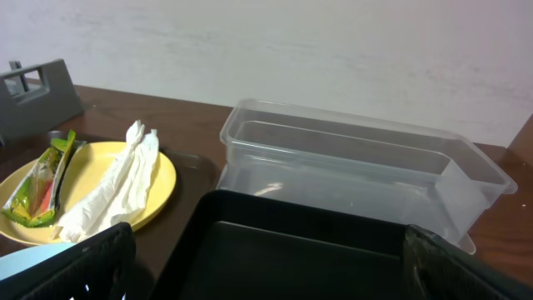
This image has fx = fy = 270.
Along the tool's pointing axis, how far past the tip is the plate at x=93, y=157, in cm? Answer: 26.2 cm from the fingertips.
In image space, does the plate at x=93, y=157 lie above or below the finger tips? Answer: In the photo, the plate at x=93, y=157 is above the finger tips.
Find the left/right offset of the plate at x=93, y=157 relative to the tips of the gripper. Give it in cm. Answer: For the plate at x=93, y=157: 24.0 cm left.
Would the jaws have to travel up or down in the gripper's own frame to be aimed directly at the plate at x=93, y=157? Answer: Move down.
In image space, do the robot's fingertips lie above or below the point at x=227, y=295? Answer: The robot's fingertips appear above the point at x=227, y=295 in the image.
